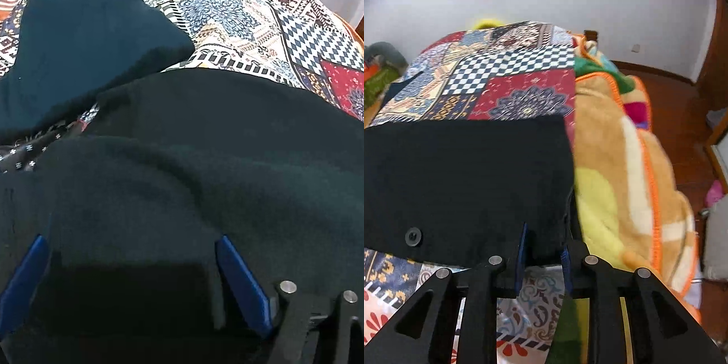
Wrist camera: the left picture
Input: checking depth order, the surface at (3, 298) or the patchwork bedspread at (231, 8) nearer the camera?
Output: surface at (3, 298)
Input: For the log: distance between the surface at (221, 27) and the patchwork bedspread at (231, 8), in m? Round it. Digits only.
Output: 0.09
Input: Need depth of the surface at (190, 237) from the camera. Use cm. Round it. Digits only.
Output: 13
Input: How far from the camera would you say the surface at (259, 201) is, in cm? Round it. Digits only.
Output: 13
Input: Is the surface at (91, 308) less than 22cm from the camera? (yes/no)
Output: yes
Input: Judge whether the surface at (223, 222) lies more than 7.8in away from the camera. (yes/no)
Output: no
